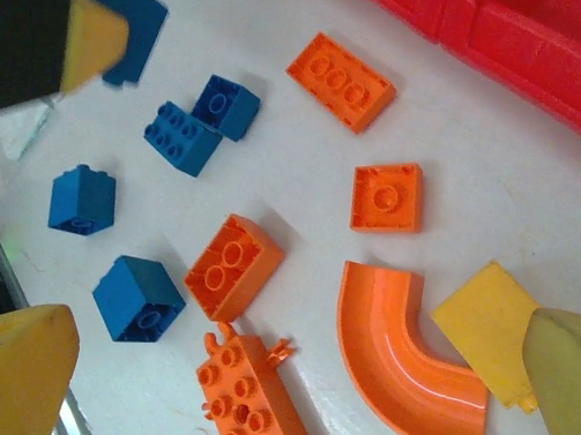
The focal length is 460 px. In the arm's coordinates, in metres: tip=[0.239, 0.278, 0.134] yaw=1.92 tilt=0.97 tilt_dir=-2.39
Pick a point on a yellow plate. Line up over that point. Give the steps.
Yellow plate: pixel (492, 323)
Where the gripper would land: (443, 344)
Gap right in the picture ~ 0.025 m
Gap up in the picture ~ 0.006 m
Picture right, in the arm's axes = (cos(yaw), sin(yaw)) = (cos(1.92), sin(1.92)) = (-0.342, 0.940)
Picture up, in the arm's axes = (-sin(yaw), cos(yaw)) = (-0.940, -0.342)
Move = gap right * picture right + gap up * picture up = 0.025 * (-0.342, 0.940) + 0.006 * (-0.940, -0.342) = (-0.014, 0.021) m
New position = tip + move = (0.239, 0.278) + (-0.014, 0.021) = (0.225, 0.299) m
Distance to move = sqrt((-0.014)**2 + 0.021**2) = 0.025 m
Lined up before the move (within 0.02 m)? 0.025 >= 0.02, so no
